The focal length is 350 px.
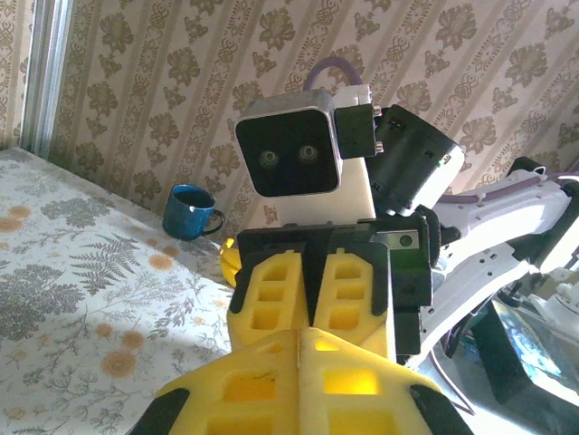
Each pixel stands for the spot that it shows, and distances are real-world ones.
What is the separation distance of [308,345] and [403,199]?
0.569 feet

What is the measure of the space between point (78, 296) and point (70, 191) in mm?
283

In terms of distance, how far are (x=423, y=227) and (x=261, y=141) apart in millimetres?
90

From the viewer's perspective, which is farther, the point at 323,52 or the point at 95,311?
the point at 323,52

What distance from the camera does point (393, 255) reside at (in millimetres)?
178

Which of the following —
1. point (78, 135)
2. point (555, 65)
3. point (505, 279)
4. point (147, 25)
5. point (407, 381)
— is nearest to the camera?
point (407, 381)

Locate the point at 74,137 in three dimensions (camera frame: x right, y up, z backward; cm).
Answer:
(-48.0, 17.8, -76.9)

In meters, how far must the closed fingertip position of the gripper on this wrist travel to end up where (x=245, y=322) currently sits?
0.039

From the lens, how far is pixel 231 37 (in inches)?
25.58

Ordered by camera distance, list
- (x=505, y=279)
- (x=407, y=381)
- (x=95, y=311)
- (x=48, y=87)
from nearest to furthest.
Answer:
(x=407, y=381), (x=505, y=279), (x=95, y=311), (x=48, y=87)

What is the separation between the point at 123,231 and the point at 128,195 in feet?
0.588

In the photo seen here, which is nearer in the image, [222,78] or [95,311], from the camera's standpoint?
[95,311]

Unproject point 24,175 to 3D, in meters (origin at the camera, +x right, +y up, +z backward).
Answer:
(-0.509, 0.081, -0.663)

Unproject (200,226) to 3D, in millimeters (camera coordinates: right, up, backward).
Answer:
(-184, -16, -703)

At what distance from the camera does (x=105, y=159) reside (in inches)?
30.68

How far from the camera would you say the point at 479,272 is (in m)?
0.435

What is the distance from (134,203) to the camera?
2.443 feet

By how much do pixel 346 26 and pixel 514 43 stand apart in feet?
0.943

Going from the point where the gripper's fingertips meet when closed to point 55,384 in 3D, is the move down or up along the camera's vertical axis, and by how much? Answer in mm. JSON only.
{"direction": "down", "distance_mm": 151}

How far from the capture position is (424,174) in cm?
22.9

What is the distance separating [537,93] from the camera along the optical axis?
622 mm

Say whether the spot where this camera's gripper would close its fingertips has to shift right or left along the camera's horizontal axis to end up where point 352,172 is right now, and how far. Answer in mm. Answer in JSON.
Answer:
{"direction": "right", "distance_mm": 27}

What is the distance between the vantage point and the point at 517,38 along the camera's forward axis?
594mm

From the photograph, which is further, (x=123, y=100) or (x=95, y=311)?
(x=123, y=100)

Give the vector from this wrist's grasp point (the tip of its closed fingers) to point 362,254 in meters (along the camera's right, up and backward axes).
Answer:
(0.027, 0.019, -0.054)

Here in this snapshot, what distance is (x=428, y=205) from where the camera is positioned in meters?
0.265

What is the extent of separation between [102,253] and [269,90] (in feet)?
1.373
